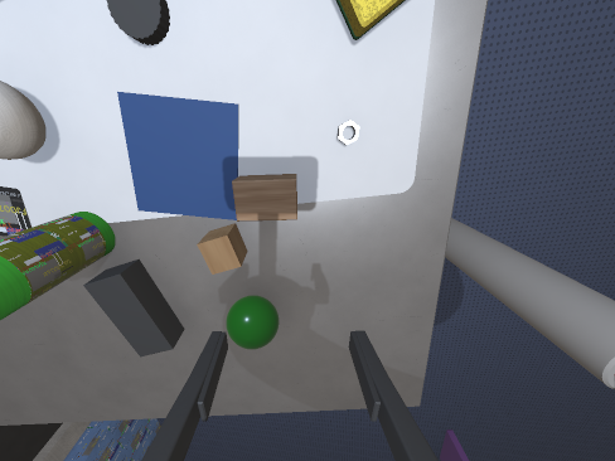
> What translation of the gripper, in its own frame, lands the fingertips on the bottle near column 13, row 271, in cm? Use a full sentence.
Reaching the bottle near column 13, row 271 means the fingers travel 18.5 cm left, 1.1 cm up and 5.1 cm forward.
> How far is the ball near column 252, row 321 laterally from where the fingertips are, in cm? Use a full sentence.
The left/right gap between the gripper fingers and the ball near column 252, row 321 measures 3.4 cm left.
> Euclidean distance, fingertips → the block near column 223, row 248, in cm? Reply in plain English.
Distance from the fingertips to the block near column 223, row 248: 12.5 cm.
